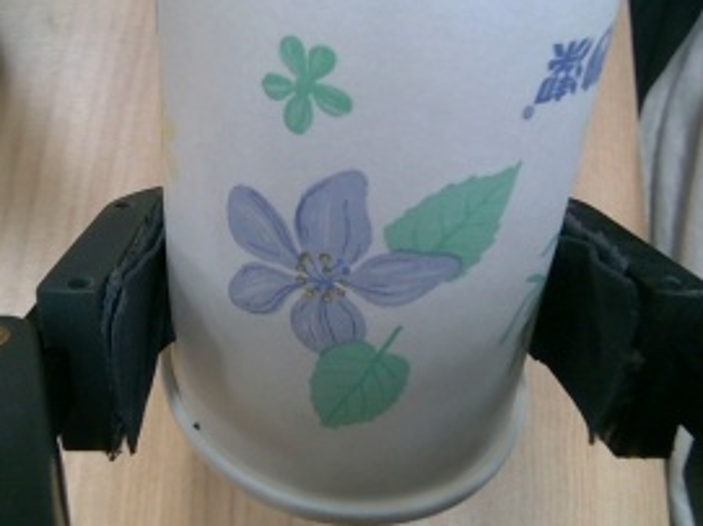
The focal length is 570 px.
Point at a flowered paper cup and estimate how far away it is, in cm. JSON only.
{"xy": [387, 37], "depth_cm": 4.6}
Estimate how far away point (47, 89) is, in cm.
16.8
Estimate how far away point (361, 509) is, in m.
0.07
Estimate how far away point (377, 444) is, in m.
0.07
